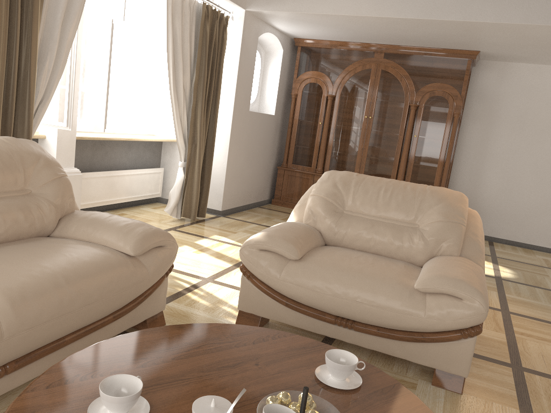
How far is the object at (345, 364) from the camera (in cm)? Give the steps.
Endpoints: (325, 363), (365, 363)
Real size ≈ 12.4 cm
Apparent size = 365 - 325 = 40 px
Focal length ≈ 480 px
Depth = focal length · real size / apparent size = 480 · 12.4 / 40 = 148.8 cm
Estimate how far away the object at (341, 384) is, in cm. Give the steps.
Endpoints: (314, 372), (362, 383)
Real size ≈ 15.3 cm
Apparent size = √((362 - 314)² + (383 - 372)²) = 49 px
Depth = focal length · real size / apparent size = 480 · 15.3 / 49 = 149.9 cm
